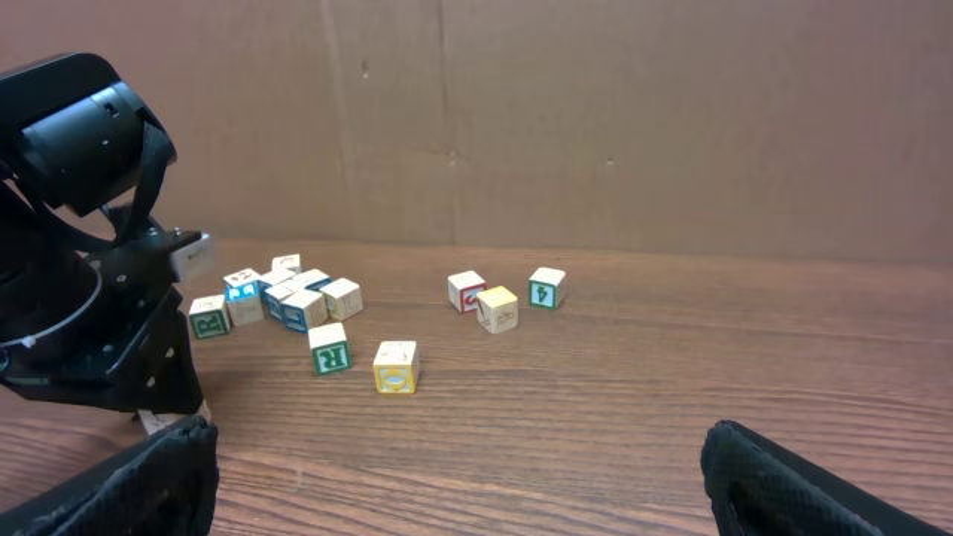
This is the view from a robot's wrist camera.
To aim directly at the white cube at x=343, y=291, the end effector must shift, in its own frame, down.
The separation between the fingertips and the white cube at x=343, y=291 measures 0.411 m.
